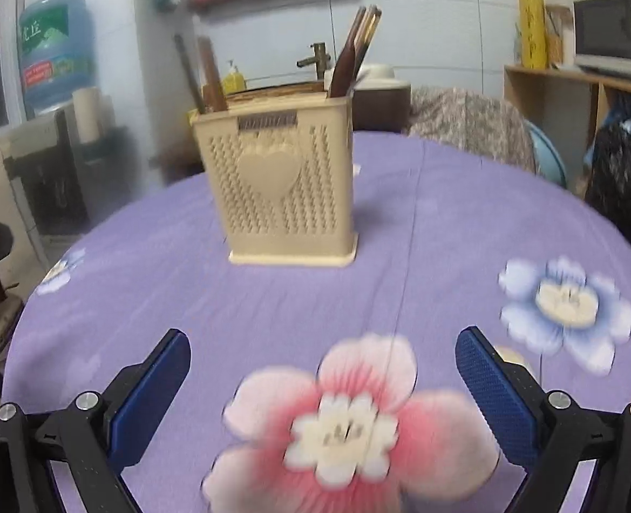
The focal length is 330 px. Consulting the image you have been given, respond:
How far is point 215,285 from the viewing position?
12.24 inches

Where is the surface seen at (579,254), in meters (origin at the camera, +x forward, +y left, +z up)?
(0.271, -0.280, -0.002)

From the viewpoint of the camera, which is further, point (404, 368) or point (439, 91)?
point (439, 91)

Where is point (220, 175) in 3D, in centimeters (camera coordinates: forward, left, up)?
(28.9, 8.7, 7.3)

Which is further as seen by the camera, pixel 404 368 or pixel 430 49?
pixel 430 49

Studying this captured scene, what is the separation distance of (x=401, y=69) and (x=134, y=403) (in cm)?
133.2

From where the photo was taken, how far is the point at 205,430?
0.591 ft

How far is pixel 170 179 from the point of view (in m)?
1.045

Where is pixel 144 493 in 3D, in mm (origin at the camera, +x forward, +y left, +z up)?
(138, 100, -140)

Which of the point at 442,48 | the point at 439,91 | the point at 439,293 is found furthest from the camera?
the point at 442,48

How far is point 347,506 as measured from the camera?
0.134m

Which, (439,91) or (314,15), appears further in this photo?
(314,15)

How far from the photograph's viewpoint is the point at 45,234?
918 mm

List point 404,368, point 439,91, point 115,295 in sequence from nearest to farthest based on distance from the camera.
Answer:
point 404,368 < point 115,295 < point 439,91

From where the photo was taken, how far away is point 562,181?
887mm

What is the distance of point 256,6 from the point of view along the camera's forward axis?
3.366ft

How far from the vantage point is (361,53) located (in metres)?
0.267

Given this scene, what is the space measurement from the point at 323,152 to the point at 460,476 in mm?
247

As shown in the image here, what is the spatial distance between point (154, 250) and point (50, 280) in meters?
0.166

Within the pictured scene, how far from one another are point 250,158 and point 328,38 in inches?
43.36

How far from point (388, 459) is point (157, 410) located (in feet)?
0.428

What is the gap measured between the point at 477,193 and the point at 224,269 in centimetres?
34.4

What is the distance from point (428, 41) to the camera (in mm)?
1023
